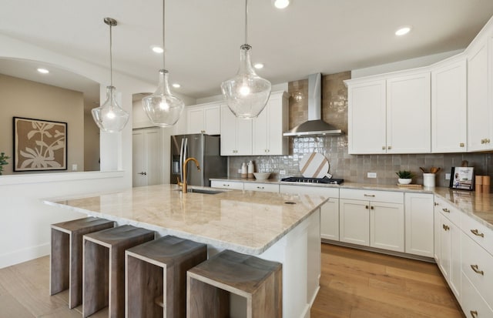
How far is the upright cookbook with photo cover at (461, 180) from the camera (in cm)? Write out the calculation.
Edges: (450, 179), (474, 179)
Actual size: about 28.0 cm
Size in the image = 474 - 450 = 24 px
Focal length: about 240 px
Distance from the camera = focal length * actual size / size in the image = 240 * 28.0 / 24 = 280.0 cm
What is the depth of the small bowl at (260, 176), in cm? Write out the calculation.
Edges: (253, 174), (270, 174)
Actual size: about 30.6 cm
Size in the image = 270 - 253 = 17 px
Distance from the camera = focal length * actual size / size in the image = 240 * 30.6 / 17 = 432.0 cm
